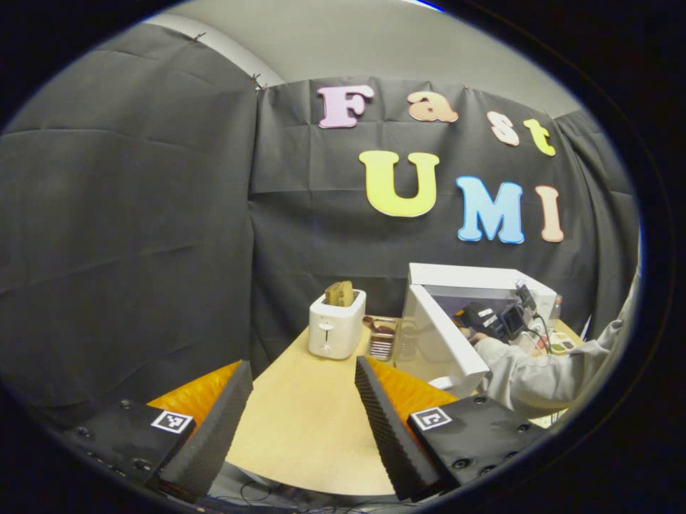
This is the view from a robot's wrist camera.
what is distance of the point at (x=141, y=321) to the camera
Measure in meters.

0.453 meters

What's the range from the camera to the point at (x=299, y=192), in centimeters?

96.1 centimeters

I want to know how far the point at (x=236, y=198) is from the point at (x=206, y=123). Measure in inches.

16.4 inches

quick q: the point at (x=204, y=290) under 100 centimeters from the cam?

yes

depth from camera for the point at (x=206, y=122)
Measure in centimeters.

67.0 centimeters

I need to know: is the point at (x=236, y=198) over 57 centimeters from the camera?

yes

